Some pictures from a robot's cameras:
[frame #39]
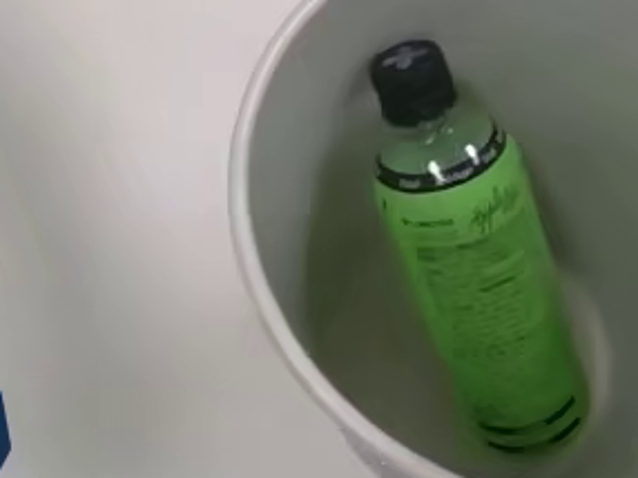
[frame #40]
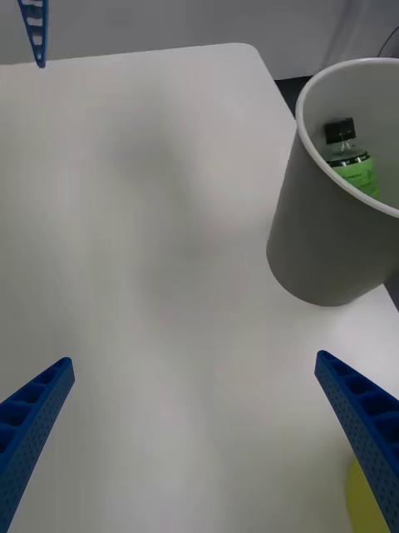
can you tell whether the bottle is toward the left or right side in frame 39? right
